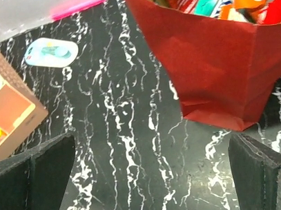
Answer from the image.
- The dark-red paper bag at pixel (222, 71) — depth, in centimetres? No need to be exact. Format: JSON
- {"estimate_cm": 32}
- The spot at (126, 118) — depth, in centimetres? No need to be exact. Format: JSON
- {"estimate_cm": 55}
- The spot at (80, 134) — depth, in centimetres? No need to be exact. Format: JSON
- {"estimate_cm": 58}
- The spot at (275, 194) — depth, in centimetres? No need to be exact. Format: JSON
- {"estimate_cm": 9}
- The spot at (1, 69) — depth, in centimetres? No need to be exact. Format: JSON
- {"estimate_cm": 66}
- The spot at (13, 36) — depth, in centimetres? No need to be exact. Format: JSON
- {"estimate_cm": 79}
